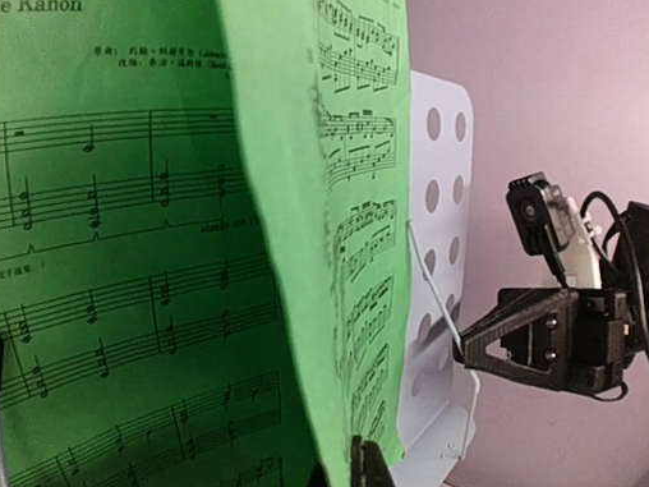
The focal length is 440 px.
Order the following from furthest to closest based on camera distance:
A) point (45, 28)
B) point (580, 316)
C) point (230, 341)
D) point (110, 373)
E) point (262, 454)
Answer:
point (580, 316) → point (262, 454) → point (230, 341) → point (110, 373) → point (45, 28)

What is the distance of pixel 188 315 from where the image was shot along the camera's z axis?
12.0 centimetres

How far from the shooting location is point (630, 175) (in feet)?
1.702

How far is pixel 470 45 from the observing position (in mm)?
638

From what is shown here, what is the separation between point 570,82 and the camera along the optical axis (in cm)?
54.9

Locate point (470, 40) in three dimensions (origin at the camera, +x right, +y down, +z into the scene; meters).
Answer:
(0.238, -0.336, 0.636)

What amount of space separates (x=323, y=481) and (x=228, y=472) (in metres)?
0.088

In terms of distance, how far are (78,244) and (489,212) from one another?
2.196ft

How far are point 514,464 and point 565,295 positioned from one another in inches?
25.45

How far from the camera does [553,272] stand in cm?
27.3

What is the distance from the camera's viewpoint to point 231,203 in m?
0.122

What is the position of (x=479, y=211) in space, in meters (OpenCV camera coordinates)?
(0.256, -0.053, 0.686)

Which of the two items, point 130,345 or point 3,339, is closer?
point 3,339

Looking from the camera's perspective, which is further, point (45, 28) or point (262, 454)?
point (262, 454)

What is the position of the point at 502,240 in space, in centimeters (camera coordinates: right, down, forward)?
(28.9, -0.4, 66.7)

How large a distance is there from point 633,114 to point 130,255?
2.158 feet

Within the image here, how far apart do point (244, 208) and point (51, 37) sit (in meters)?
0.071

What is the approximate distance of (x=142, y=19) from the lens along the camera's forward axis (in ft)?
0.306

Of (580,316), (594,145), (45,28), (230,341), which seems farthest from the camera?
(594,145)

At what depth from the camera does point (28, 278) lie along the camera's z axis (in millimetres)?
86

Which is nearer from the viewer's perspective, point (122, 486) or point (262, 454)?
point (122, 486)

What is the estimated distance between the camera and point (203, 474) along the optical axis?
136mm

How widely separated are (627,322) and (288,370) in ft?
0.801
